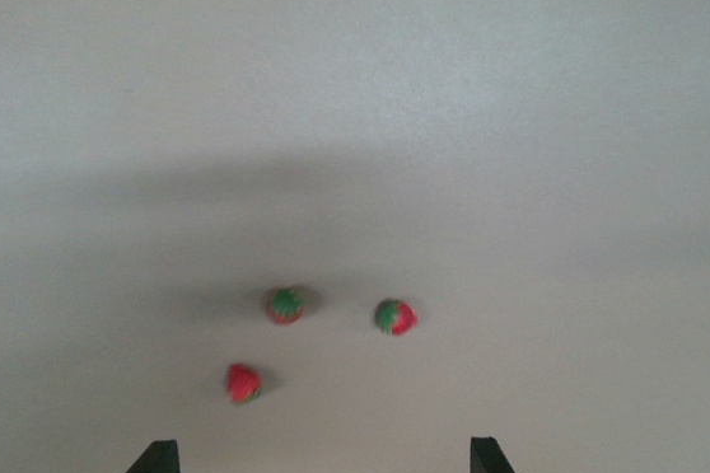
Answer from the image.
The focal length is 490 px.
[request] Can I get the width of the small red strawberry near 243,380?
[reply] It's about 3.0cm across.
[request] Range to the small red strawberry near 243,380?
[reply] Estimated at 44.8cm.
